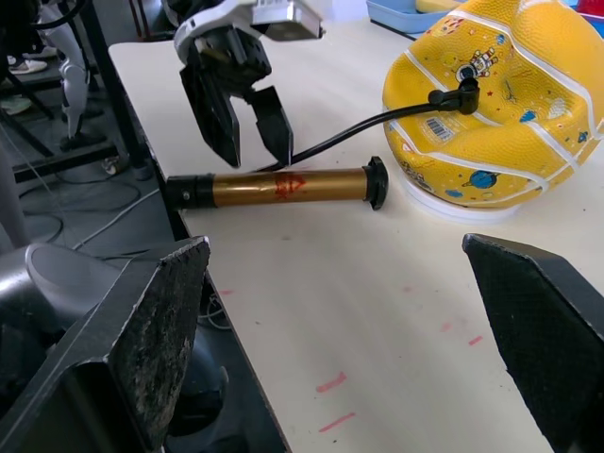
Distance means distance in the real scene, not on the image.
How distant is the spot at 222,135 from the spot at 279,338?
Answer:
Looks like 158 mm.
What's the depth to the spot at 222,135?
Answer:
That's 288 mm.
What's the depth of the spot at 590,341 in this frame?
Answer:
Looks like 60 mm.
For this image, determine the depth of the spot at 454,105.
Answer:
I'd estimate 297 mm.
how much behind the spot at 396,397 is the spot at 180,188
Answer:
116 mm farther.
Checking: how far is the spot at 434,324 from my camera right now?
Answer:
Estimated at 247 mm.
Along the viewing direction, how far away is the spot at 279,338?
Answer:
The camera is 243 mm from the spot at 279,338.
